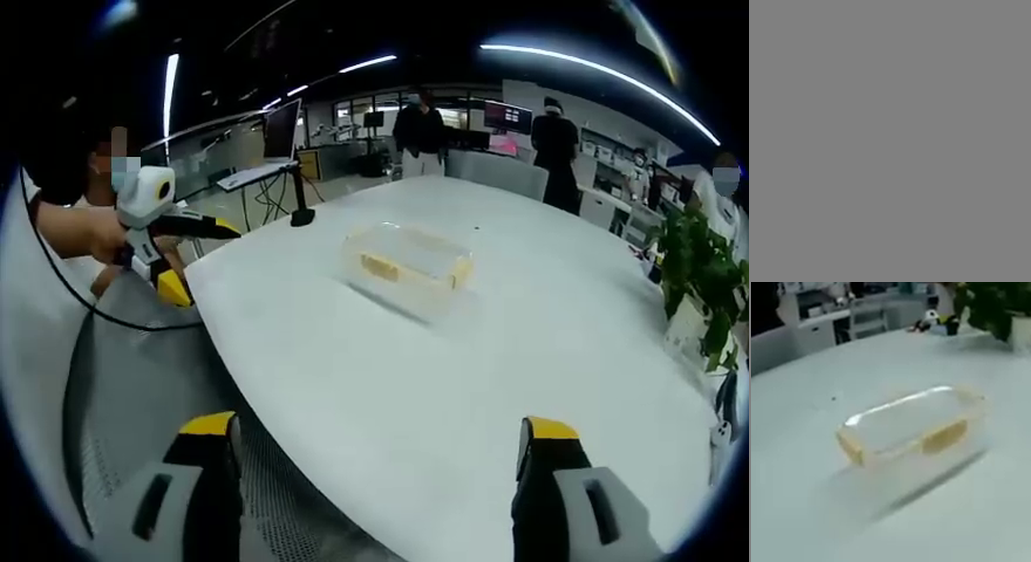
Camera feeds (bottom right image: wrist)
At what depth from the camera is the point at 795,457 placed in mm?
432

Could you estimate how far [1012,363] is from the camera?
686mm

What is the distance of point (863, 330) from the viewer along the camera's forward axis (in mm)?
2935

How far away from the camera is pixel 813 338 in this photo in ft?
8.708

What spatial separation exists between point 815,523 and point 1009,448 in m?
0.275

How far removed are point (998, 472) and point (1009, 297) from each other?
60.5cm

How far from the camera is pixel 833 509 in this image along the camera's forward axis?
0.315 meters

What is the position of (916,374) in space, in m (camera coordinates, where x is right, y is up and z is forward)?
(0.059, 0.117, 0.675)

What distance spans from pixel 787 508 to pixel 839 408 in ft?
0.902

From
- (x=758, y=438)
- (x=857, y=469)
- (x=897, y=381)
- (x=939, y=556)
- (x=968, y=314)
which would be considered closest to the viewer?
(x=939, y=556)

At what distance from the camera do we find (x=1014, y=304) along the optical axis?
2.303ft

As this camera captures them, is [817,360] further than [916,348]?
Yes

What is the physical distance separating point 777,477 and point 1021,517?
1.132 feet

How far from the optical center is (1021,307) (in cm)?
70.8

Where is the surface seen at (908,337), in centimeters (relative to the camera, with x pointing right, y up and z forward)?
(6.0, 35.2, 110.7)

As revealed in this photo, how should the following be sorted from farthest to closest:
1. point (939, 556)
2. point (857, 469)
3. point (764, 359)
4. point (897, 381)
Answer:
1. point (764, 359)
2. point (897, 381)
3. point (857, 469)
4. point (939, 556)

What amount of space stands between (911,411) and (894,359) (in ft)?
1.559

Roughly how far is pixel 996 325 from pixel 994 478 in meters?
0.608

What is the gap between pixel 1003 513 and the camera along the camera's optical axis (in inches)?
10.29

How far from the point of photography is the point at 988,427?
16.22 inches

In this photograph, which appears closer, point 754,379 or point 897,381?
point 897,381

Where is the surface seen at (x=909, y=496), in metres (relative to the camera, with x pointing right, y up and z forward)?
(0.021, -0.086, 0.311)

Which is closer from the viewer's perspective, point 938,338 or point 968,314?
point 968,314
